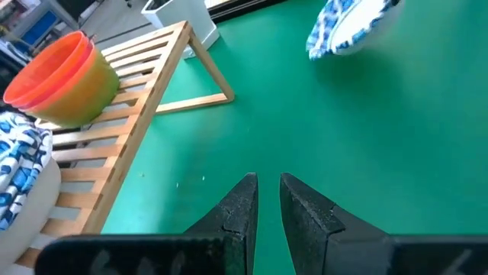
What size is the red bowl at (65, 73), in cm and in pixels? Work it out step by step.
True size ≈ 10.5 cm
Opposite edges: (35, 116), (100, 51)
Apparent size = √((100 - 35)² + (116 - 51)²) = 92 px
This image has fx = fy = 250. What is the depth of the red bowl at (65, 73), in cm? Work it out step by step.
Distance = focal length · true size / apparent size = 250 · 10.5 / 92 = 28.5 cm
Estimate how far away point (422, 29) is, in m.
0.398
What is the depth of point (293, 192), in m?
0.084
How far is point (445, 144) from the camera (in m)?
0.281
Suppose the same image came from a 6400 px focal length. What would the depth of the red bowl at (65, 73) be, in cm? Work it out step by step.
Distance = focal length · true size / apparent size = 6400 · 10.5 / 92 = 730.4 cm
